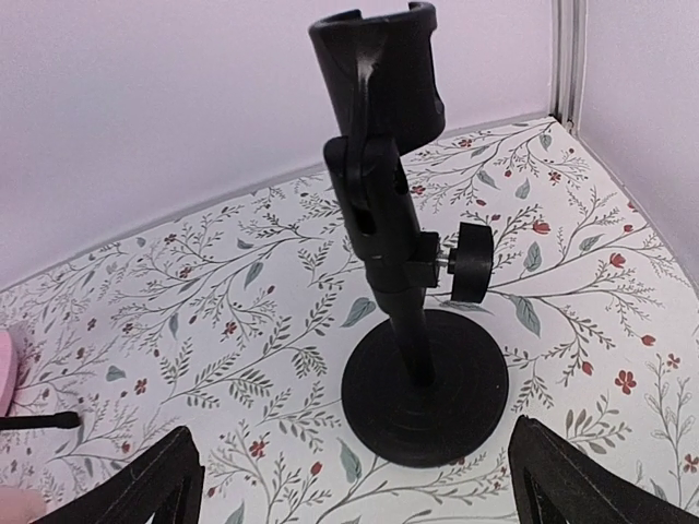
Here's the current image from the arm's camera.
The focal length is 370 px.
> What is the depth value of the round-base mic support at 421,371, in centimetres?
21
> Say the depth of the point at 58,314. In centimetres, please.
40
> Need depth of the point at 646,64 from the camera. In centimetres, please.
24
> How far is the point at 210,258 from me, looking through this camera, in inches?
15
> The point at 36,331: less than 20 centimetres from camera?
No
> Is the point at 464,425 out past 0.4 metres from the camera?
No
